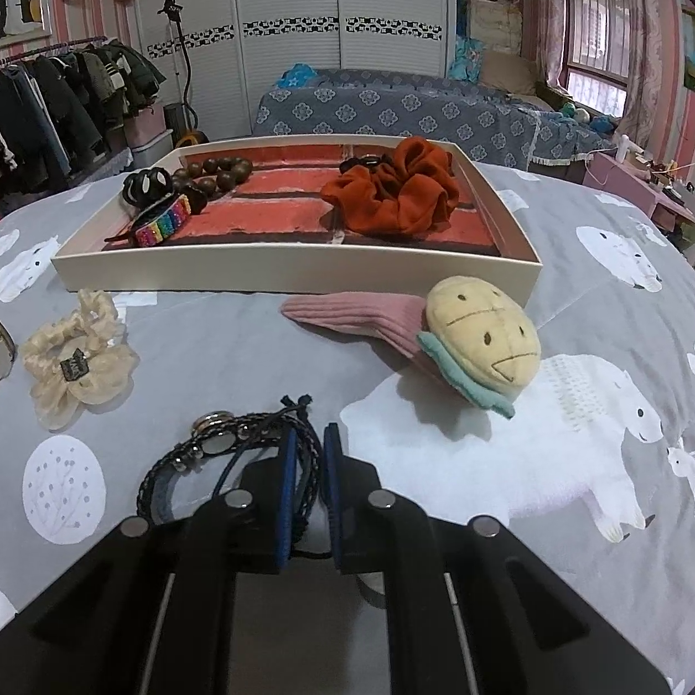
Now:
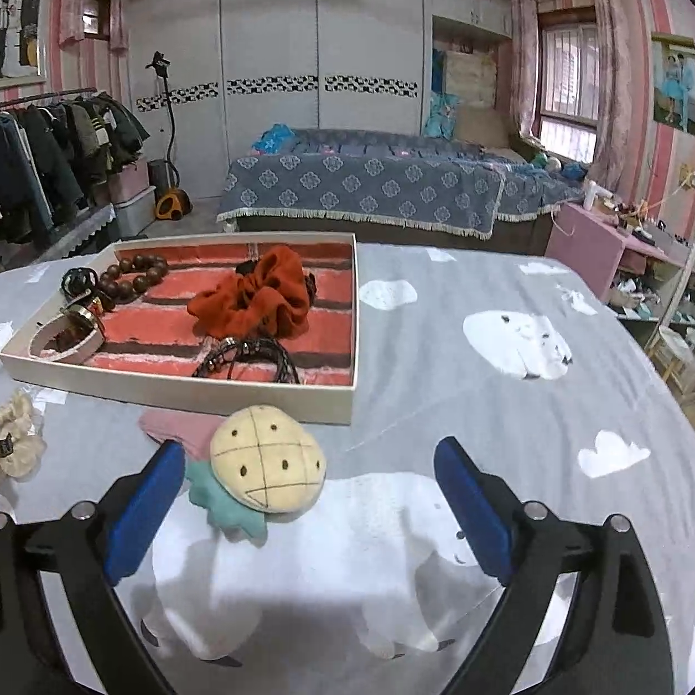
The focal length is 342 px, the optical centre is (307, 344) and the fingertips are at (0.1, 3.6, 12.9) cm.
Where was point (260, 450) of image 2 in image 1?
[497, 314]
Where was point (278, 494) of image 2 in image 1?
[521, 365]
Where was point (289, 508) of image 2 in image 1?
[527, 382]
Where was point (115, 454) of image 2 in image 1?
[260, 349]
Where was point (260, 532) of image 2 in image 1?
[510, 408]
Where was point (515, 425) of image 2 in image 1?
[641, 323]
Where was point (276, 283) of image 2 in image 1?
[430, 170]
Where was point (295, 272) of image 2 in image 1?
[442, 162]
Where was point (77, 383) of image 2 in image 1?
[175, 275]
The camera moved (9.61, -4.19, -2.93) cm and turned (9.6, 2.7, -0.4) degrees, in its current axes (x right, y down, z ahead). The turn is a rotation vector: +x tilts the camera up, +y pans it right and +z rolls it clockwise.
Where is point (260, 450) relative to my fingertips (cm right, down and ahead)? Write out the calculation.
Match in image 1: (497, 314)
Lens distortion: too large to triangulate
Estimated depth ≈ 15.8 cm
Right of the camera ≈ -2.3 cm
Down from the camera ≈ 5.1 cm
Offset = (right, down, depth) - fingertips = (-2.3, 5.1, 15.8) - (0.1, 3.6, 12.9) = (-2.4, 1.5, 2.9) cm
Would the fingertips close on that exact spot? no
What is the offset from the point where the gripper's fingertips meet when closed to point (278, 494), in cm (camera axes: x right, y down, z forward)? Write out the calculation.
Match in image 1: (521, 365)
Lens distortion: too large to triangulate
Estimated depth ≈ 14.9 cm
Right of the camera ≈ -1.4 cm
Down from the camera ≈ 7.1 cm
Offset = (right, down, depth) - fingertips = (-1.4, 7.1, 14.9) - (0.1, 3.6, 12.9) = (-1.5, 3.5, 2.0) cm
Would the fingertips close on that exact spot? no
